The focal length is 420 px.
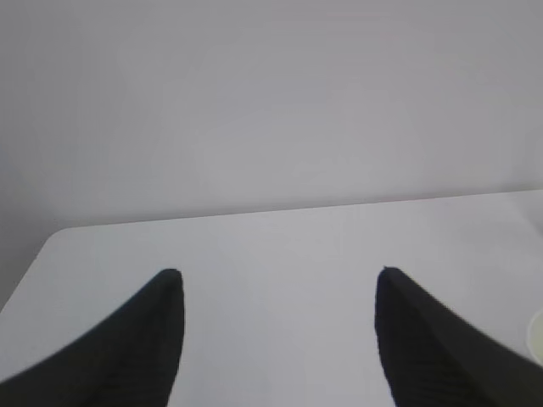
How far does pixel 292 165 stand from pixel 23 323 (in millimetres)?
433

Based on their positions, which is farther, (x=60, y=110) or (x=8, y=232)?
(x=8, y=232)

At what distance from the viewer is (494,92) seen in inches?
24.36

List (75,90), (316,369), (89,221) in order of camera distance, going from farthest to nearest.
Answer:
(89,221) > (75,90) > (316,369)

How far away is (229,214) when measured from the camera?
0.708 m

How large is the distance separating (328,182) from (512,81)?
30.6 centimetres

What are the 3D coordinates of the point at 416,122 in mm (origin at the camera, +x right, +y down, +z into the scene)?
(222, -103, 643)

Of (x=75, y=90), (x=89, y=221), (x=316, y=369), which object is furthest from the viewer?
(x=89, y=221)

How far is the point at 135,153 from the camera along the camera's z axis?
25.44 inches

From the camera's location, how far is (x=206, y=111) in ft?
2.005

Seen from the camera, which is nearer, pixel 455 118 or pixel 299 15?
pixel 299 15

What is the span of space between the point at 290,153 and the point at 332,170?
0.254ft

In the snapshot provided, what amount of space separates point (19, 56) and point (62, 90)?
0.063 metres

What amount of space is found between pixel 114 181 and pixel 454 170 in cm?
55.9

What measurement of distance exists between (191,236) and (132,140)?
173 millimetres

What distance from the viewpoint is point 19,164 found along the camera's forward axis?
25.45 inches

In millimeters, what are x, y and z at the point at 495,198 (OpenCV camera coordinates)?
(370, 15, 695)

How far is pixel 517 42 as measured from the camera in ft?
1.885

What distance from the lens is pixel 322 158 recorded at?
671mm

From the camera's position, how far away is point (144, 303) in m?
0.095

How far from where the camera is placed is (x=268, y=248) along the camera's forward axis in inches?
24.78

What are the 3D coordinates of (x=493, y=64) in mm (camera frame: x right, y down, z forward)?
(312, -176, 592)
